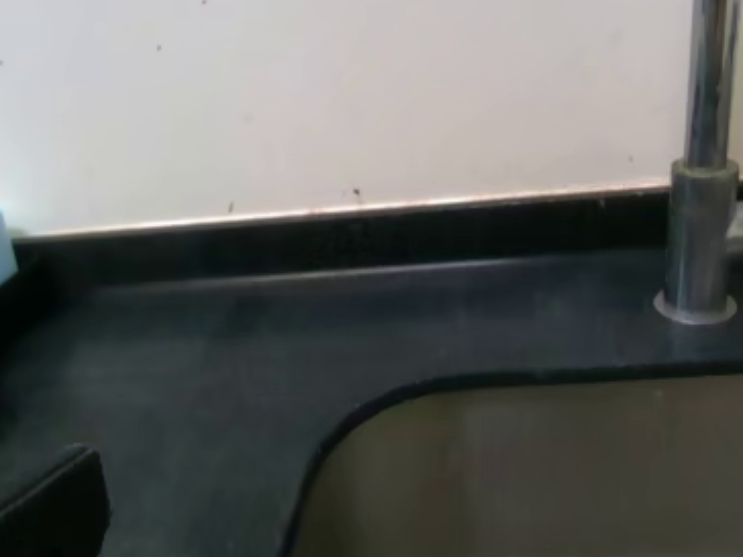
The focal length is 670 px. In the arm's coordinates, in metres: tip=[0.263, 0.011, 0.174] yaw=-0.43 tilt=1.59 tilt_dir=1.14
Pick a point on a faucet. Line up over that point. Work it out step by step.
Faucet: pixel (721, 227)
Going straight down, the gripper lands: below the picture
Error right in the picture ≈ 0.153 m
Error up in the picture ≈ 0.291 m
Picture right, in the arm's axes = (cos(yaw), sin(yaw)) = (cos(-0.43), sin(-0.43)) = (0.909, -0.417)
Picture up, in the arm's axes = (-sin(yaw), cos(yaw)) = (0.417, 0.909)
Move = error right * picture right + error up * picture up = 0.153 * (0.909, -0.417) + 0.291 * (0.417, 0.909) = (0.260, 0.201) m
Goal = tip + move = (0.263, 0.011) + (0.260, 0.201) = (0.523, 0.212) m
Length of the move = sqrt(0.260^2 + 0.201^2) = 0.329 m
Lined up before the move (within 0.02 m)? 0.329 >= 0.02, so no
